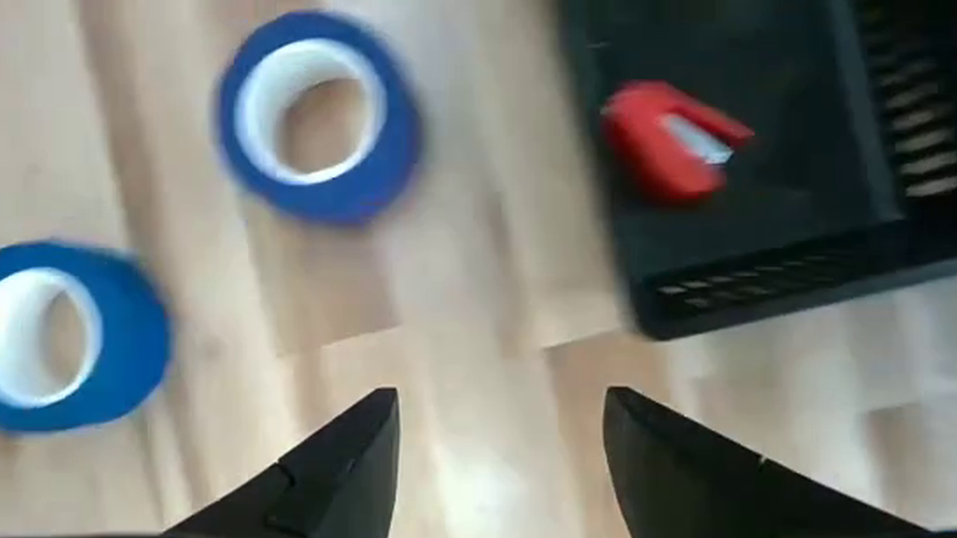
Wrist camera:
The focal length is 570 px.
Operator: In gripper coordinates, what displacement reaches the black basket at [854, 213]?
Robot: Go 11.1cm right, 2.3cm up and 7.7cm forward.
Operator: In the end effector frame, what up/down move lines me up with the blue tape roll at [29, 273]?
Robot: Offset is 0.5cm up.
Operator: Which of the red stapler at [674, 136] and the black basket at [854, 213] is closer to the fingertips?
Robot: It would be the red stapler.
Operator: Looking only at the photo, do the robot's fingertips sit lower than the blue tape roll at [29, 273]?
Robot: Yes.
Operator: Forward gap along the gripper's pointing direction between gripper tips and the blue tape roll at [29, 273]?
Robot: Roughly 7.5cm ahead of the tips.
